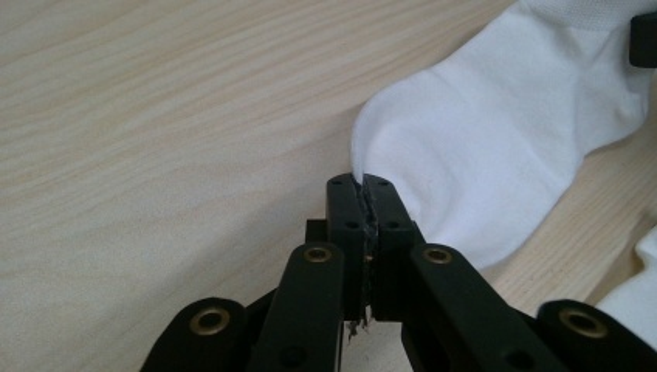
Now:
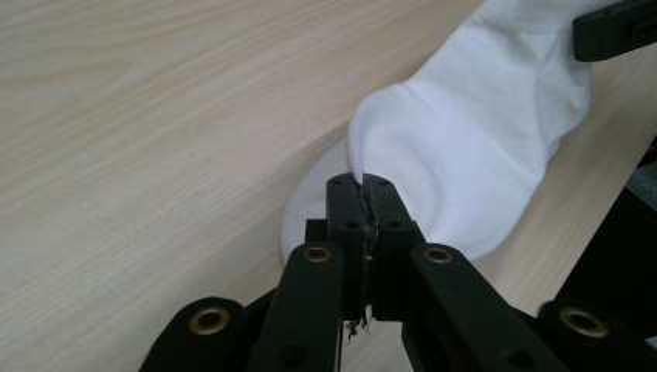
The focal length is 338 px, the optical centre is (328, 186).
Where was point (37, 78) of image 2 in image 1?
[160, 218]
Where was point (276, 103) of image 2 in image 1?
hidden
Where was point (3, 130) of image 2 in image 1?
[120, 312]
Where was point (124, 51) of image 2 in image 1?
[266, 173]
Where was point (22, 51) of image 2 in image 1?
[142, 174]
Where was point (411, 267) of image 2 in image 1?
on the gripper
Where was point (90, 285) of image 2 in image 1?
out of view
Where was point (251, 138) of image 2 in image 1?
hidden
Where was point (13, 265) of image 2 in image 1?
out of view
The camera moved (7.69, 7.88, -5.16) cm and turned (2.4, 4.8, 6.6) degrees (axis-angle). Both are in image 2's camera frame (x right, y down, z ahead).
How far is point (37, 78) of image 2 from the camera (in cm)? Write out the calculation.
Match in image 1: (160, 218)
Lens distortion: small
With the camera's turn undone = (160, 218) rotated by (-2.4, -4.8, -6.6) degrees = (128, 256)
Disparity in y = 256 − 78 = 178 px
Pixels from centre = 256 − 186 = 70 px
Depth = (focal length × move down − pixels from centre × move ahead) / disparity = (338 × 7.88 − 70 × (-5.16)) / 178 = (2663.44 − (-361.2)) / 178 = 3024.64 / 178 = 17.0 cm
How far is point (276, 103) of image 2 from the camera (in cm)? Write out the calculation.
Match in image 1: hidden, so can't triangulate
Estimated depth ≈ 19.0 cm
